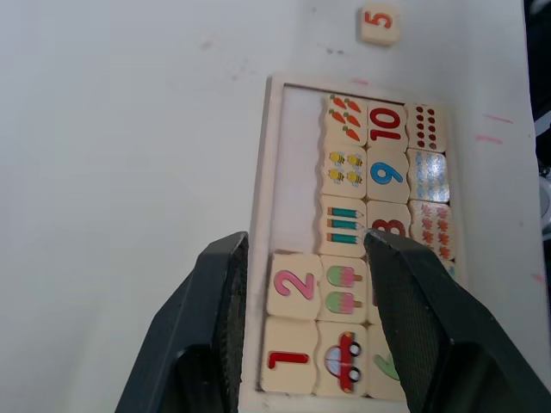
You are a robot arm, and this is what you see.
distance the surface at [498, 160] to the surface at [430, 78]	8 cm
distance the surface at [415, 160] to the surface at [502, 99]	10 cm
distance the surface at [285, 252] to the surface at [307, 369]	6 cm
the surface at [415, 160] depth estimate	22 cm
measured depth of the surface at [307, 369]	17 cm
